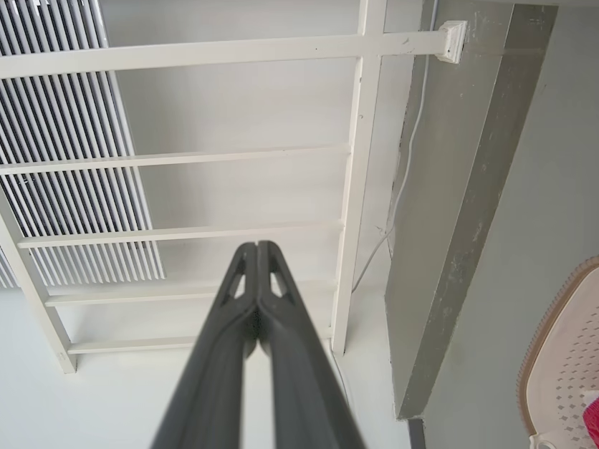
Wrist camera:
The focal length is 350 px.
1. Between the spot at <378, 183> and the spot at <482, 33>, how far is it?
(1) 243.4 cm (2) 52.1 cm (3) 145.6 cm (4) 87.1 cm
2
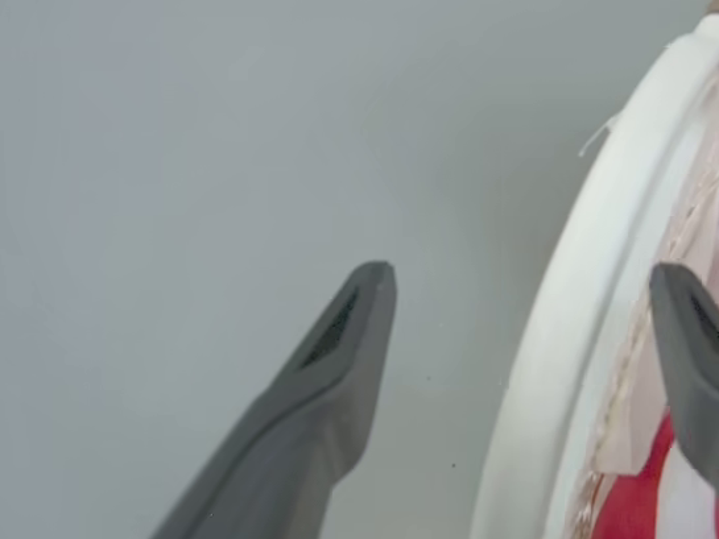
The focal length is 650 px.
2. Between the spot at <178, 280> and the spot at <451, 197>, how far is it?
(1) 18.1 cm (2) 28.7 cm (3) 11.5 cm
3
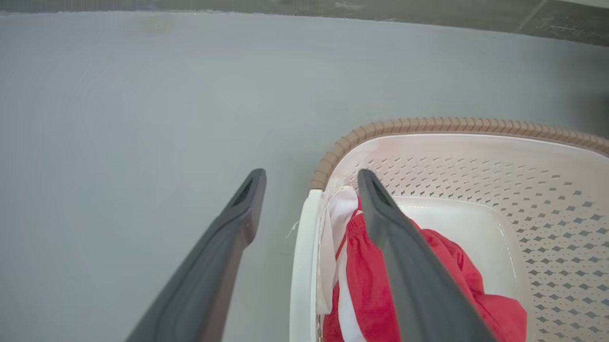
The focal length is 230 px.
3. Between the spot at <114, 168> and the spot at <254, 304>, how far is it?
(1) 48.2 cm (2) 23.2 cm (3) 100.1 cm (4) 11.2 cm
2
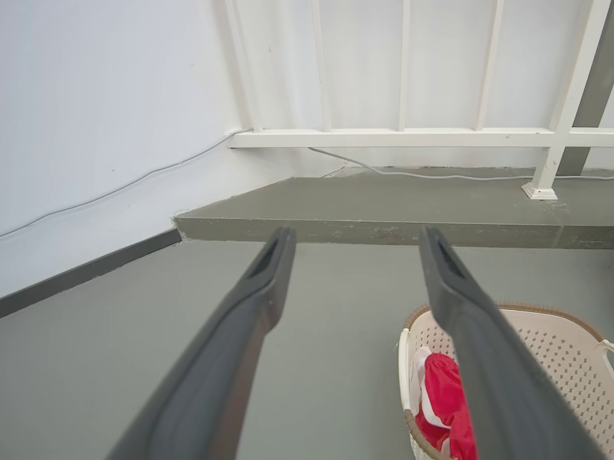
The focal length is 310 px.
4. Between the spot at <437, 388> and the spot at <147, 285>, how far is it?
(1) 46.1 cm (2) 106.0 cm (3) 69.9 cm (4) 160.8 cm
3
